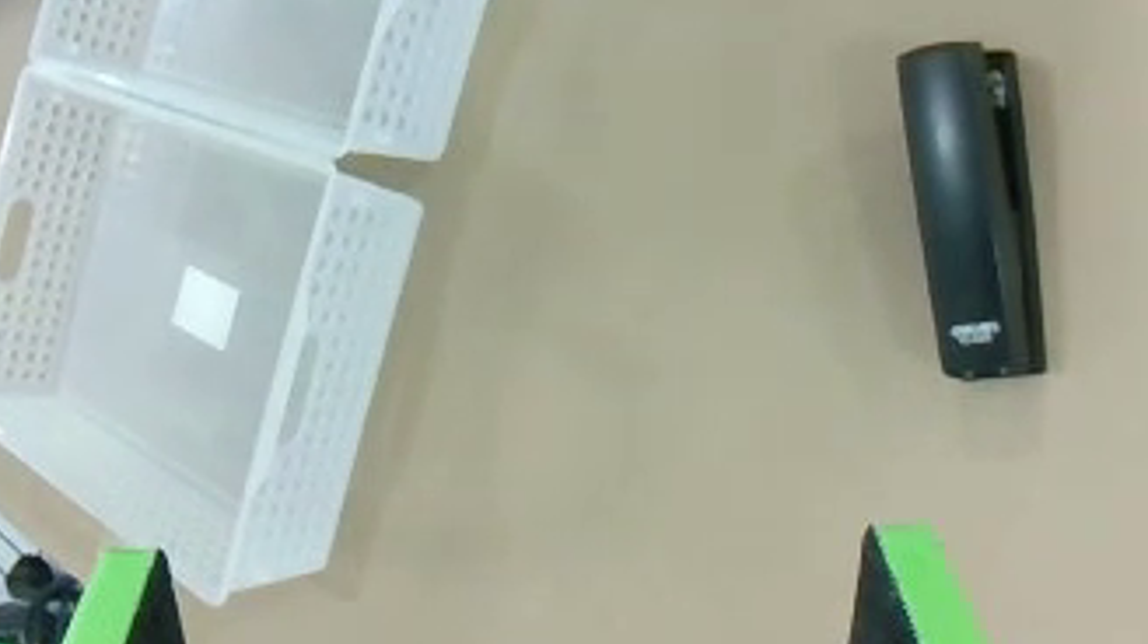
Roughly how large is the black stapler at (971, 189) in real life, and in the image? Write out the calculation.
Real size ≈ 11.4 cm
Opposite edges: (955, 42), (992, 376)
Apparent size = sqrt((992 - 955)^2 + (376 - 42)^2) = 336 px
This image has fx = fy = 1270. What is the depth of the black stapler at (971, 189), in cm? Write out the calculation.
Depth = focal length * real size / apparent size = 1270 * 11.4 / 336 = 43.1 cm
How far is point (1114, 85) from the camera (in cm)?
42.2
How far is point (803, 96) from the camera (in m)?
0.499
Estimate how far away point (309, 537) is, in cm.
60.0
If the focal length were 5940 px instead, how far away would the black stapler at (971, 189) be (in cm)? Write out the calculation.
Depth = focal length * real size / apparent size = 5940 * 11.4 / 336 = 201.5 cm
